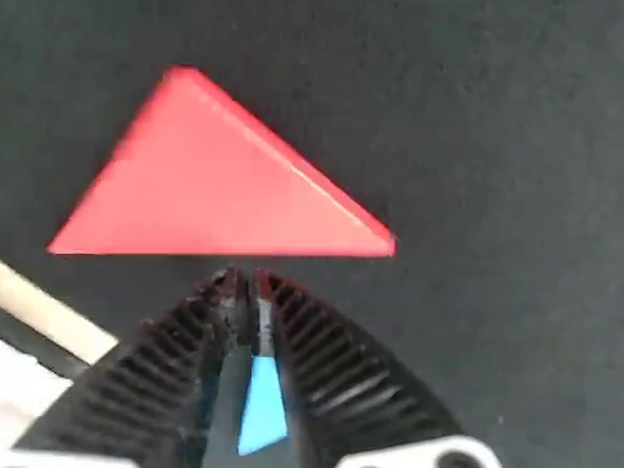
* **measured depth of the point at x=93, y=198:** 15 cm.
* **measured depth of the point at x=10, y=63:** 14 cm.
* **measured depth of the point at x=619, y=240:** 14 cm.
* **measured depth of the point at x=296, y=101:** 13 cm.
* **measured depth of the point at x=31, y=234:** 16 cm.
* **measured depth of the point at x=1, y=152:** 15 cm.
